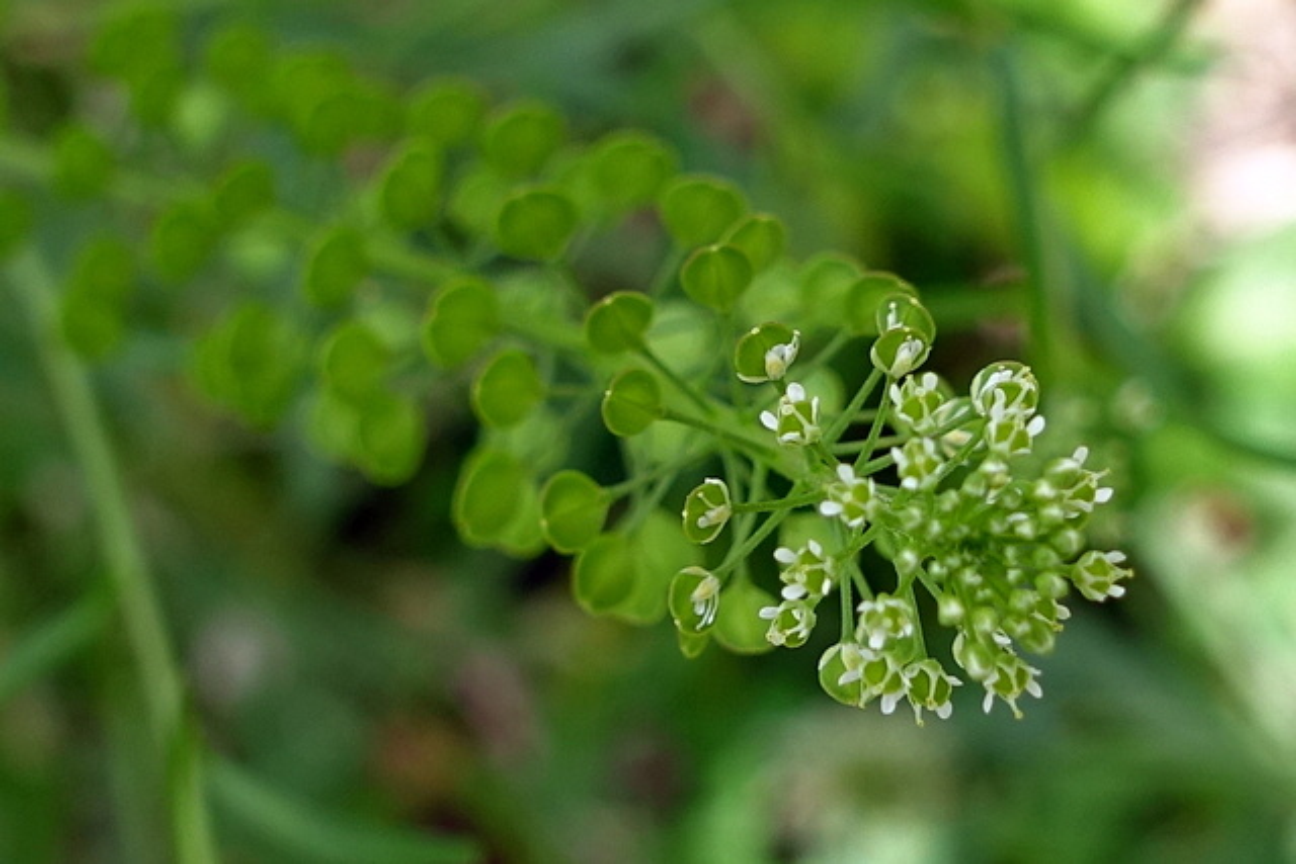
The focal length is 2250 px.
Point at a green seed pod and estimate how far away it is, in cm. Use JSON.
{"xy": [489, 496], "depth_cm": 7.5}
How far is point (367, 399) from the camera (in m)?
0.084
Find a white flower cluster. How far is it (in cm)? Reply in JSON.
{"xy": [928, 525], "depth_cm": 6.3}
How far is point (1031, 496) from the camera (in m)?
0.063
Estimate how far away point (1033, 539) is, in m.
0.064
